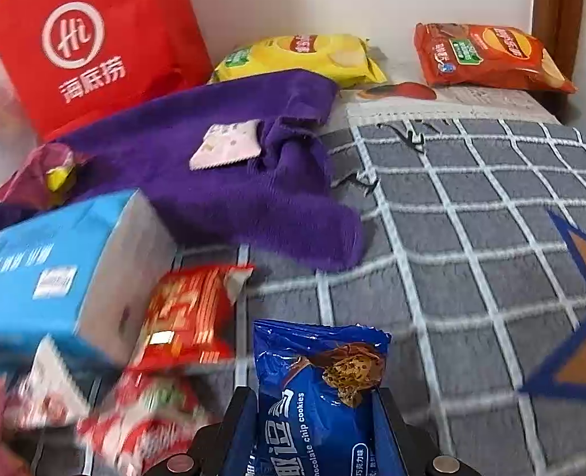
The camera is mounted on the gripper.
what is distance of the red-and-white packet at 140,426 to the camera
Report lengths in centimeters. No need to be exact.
11 centimeters
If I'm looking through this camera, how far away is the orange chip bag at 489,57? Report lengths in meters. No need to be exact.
0.32 meters
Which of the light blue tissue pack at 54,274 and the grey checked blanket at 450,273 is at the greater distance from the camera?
The grey checked blanket
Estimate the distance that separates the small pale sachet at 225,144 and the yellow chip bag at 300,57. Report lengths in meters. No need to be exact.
0.16 meters
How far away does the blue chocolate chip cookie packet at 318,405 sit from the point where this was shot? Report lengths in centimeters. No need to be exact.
9 centimeters
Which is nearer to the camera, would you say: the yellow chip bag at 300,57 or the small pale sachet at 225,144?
The small pale sachet
